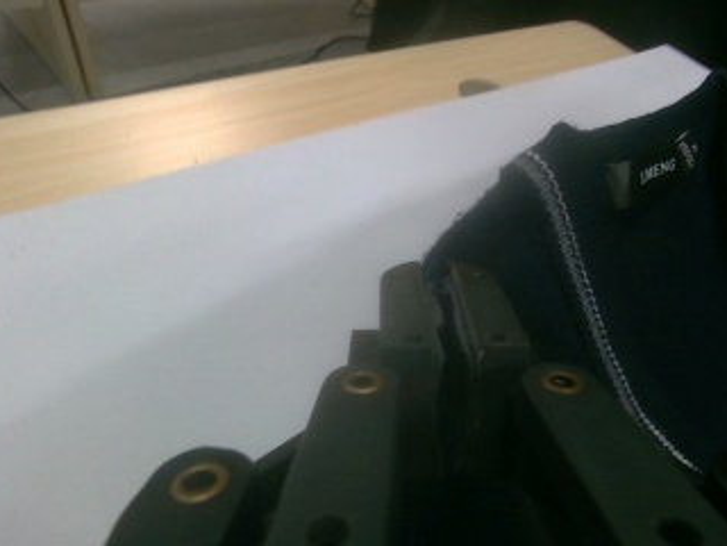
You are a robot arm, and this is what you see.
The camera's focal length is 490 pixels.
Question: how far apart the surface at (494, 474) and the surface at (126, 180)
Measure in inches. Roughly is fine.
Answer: The direct distance between the surface at (494, 474) and the surface at (126, 180) works out to 10 inches.

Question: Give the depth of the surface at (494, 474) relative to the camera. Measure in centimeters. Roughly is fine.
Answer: From where the picture was taken, the surface at (494, 474) is about 8 centimeters away.

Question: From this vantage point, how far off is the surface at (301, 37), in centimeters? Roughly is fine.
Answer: The surface at (301, 37) appears at a camera distance of 174 centimeters.

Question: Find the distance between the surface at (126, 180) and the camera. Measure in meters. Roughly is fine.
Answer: The surface at (126, 180) lies at roughly 0.27 meters from the camera.

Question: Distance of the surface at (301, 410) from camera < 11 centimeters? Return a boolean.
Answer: False

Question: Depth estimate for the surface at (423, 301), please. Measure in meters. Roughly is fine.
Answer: Measured from the camera, the surface at (423, 301) is 0.10 meters away.

